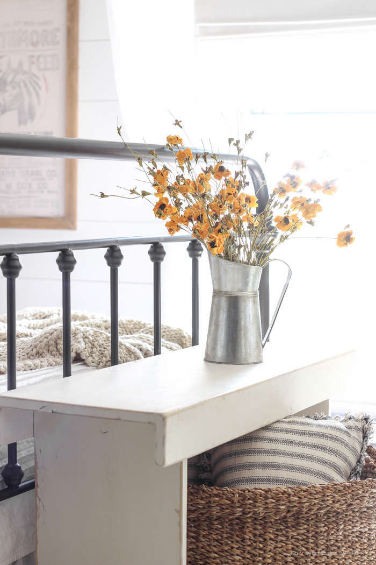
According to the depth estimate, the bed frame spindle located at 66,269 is 6.1 feet from the camera.
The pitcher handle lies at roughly 6.4 feet from the camera.
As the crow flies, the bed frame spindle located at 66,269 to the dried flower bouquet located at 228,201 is 1.2 feet.
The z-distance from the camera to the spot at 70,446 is 5.3 feet.
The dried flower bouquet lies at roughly 5.8 feet from the camera.
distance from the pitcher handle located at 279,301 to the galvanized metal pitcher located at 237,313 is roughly 0.5 feet
